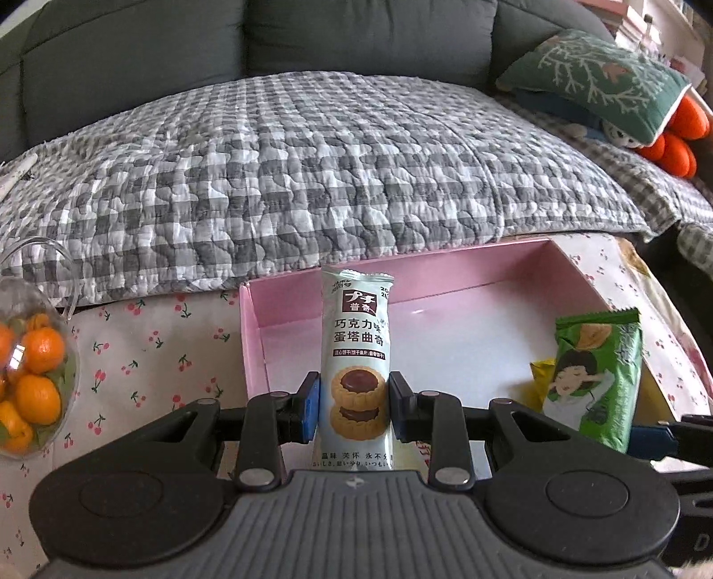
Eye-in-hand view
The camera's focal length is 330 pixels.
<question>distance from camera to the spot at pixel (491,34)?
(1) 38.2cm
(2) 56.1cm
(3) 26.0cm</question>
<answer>(2)</answer>
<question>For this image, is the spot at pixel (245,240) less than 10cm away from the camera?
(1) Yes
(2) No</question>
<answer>(2)</answer>
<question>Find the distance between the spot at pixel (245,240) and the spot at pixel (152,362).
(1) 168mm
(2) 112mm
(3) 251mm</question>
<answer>(2)</answer>
